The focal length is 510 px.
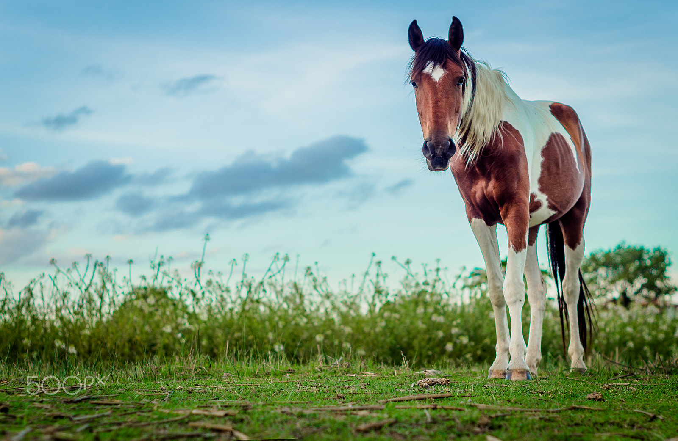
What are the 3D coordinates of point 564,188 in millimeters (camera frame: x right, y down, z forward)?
(2283, -319, 5141)

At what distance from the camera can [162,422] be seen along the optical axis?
6.63ft

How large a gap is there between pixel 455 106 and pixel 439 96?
184 millimetres

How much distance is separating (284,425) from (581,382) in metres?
2.75

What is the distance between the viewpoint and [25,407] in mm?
2334

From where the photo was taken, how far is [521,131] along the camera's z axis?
459 cm

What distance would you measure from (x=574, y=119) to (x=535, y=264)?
209cm

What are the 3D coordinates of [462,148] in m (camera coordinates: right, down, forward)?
(1.07, -0.62, 4.42)

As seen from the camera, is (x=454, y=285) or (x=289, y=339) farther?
(x=454, y=285)

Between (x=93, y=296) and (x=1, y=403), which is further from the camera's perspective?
(x=93, y=296)

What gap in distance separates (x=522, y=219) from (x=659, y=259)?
119ft

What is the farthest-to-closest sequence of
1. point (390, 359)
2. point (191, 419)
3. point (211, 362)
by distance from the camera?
1. point (390, 359)
2. point (211, 362)
3. point (191, 419)

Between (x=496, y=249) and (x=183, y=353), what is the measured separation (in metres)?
3.53

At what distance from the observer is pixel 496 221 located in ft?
15.7

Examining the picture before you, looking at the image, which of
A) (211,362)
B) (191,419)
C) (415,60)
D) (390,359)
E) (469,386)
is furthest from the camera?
(390,359)

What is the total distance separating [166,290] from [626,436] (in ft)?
22.8

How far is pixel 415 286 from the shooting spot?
27.3 ft

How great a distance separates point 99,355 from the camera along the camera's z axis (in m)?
6.99

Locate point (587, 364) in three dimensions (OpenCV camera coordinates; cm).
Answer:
(312, 181, 638)

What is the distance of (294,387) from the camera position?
3236 millimetres

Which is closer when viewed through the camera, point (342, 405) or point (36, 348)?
point (342, 405)

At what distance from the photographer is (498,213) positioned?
181 inches

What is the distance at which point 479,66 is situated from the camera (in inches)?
179
